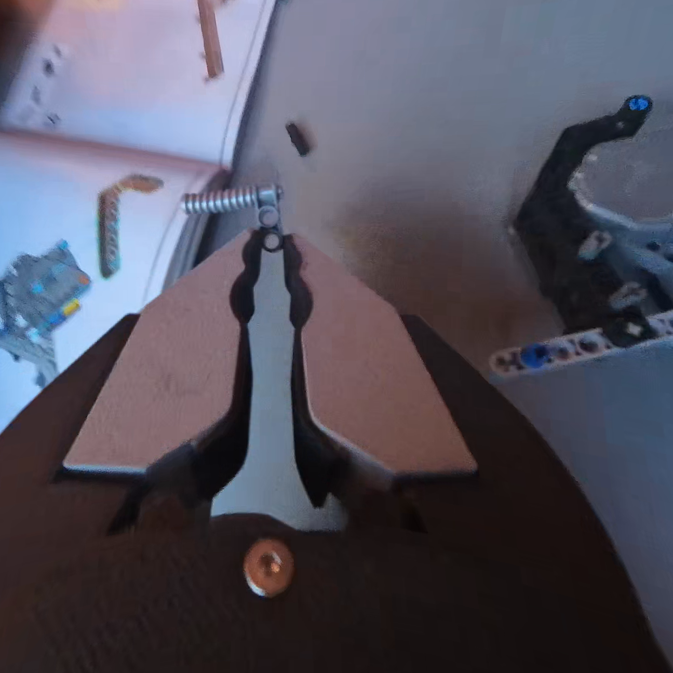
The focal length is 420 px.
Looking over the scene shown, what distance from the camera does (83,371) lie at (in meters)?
0.076

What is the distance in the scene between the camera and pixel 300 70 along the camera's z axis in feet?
0.589

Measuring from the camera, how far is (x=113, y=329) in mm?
85

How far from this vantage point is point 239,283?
0.335ft

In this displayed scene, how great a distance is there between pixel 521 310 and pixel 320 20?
0.528 ft

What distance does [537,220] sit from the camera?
0.492ft

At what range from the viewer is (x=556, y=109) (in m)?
0.174

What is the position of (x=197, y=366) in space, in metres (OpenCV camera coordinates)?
(-0.028, 0.005, 0.080)

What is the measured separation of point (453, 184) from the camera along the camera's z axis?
0.171 m

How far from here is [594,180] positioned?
0.139 meters

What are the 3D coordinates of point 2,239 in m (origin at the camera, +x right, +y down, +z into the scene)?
(-0.134, -0.039, 0.146)

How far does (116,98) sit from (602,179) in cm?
20.4

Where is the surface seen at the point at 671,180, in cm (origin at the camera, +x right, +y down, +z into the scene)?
(9.9, -4.8, 13.6)

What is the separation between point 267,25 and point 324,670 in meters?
0.230

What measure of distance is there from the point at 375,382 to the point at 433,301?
9.1 centimetres

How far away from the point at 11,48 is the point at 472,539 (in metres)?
0.294

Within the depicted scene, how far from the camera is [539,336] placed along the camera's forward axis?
6.46 inches
